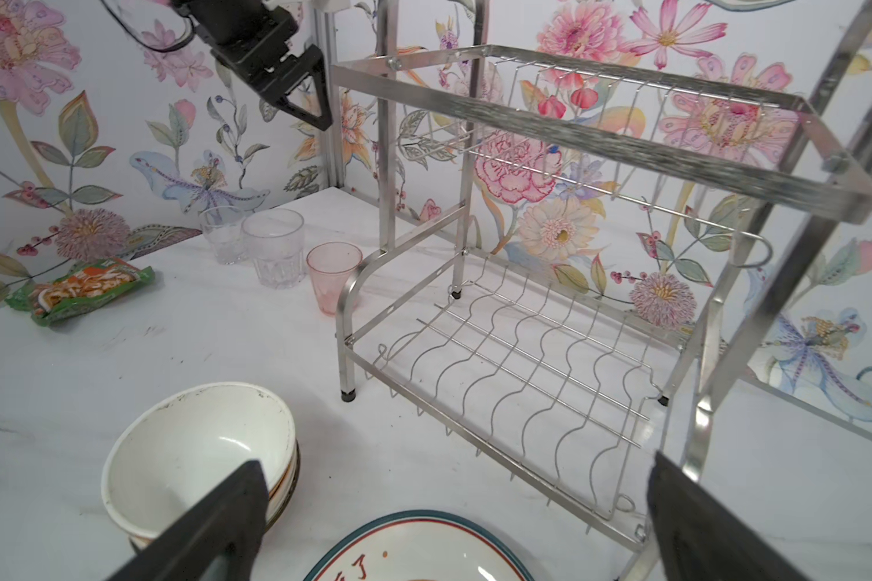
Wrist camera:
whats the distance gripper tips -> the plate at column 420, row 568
27.8 centimetres
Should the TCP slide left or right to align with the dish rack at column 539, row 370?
Right
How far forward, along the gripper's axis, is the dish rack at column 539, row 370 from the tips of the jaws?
32.9 centimetres
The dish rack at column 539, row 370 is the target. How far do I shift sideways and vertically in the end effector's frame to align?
11.7 centimetres right and 26.2 centimetres down
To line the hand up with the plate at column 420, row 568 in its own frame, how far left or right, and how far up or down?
2.4 centimetres left and 25.4 centimetres down
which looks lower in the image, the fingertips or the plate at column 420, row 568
The plate at column 420, row 568
